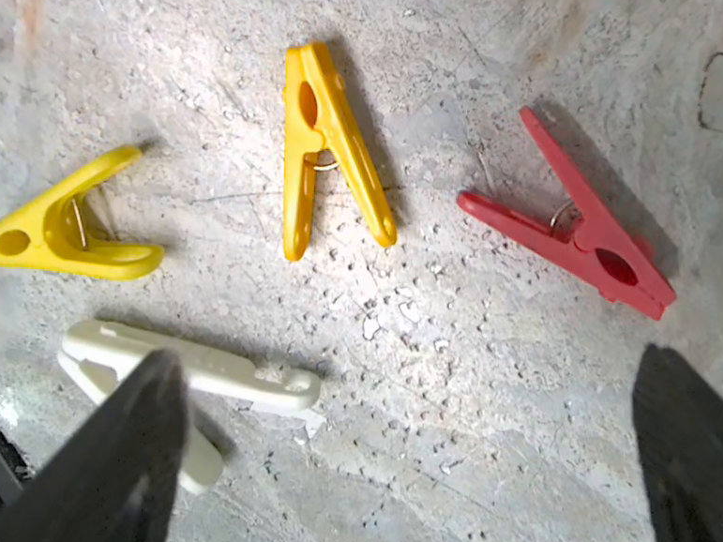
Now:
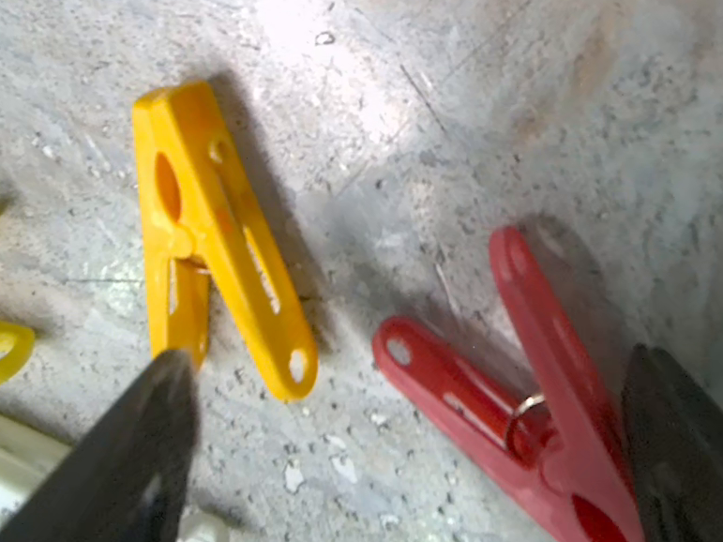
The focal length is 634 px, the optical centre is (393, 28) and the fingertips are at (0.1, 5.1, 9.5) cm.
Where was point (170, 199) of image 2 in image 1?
[308, 112]
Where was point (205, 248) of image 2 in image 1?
[333, 143]
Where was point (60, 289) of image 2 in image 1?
[187, 209]
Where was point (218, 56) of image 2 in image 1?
[333, 27]
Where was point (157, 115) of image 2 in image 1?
[303, 58]
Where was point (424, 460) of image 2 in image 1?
[468, 293]
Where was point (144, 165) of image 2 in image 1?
[291, 91]
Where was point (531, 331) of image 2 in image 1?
[558, 158]
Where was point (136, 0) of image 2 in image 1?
out of view
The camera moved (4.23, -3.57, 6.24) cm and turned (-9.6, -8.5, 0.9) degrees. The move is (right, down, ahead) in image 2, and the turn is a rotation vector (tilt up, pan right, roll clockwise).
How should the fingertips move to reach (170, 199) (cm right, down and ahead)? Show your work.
Match in image 1: (308, 112)
Lens distortion: small
With the camera's turn undone = (308, 112) rotated by (9.6, 8.5, -0.9) degrees = (404, 5)
Parallax in x = 404 − 170 = 234 px
Pixels from centre = 404 − 393 = 11 px
Depth = (focal length × move right − pixels from centre × move ahead) ÷ parallax = (634 × 4.23 − 11 × 6.24) ÷ 234 = (2681.82 − 68.64) ÷ 234 = 2613.18 ÷ 234 = 11.2 cm
Right of the camera ≈ -4.0 cm
Down from the camera ≈ 2.8 cm
Offset = (right, down, depth) − fingertips = (-4.0, 2.8, 11.2) − (0.1, 5.1, 9.5) = (-4.1, -2.3, 1.7) cm
Is that point where the fingertips would close? no
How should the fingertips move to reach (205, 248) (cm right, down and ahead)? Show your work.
Match in image 1: (333, 143)
Lens distortion: small
With the camera's turn undone = (333, 143) rotated by (9.6, 8.5, -0.9) degrees = (429, 35)
Parallax in x = 429 − 205 = 224 px
Pixels from centre = 429 − 393 = 36 px
Depth = (focal length × move right − pixels from centre × move ahead) ÷ parallax = (634 × 4.23 − 36 × 6.24) ÷ 224 = (2681.82 − 224.64) ÷ 224 = 2457.18 ÷ 224 = 11.0 cm
Right of the camera ≈ -3.3 cm
Down from the camera ≈ 3.6 cm
Offset = (right, down, depth) − fingertips = (-3.3, 3.6, 11.0) − (0.1, 5.1, 9.5) = (-3.4, -1.5, 1.5) cm
Is that point where the fingertips would close? no
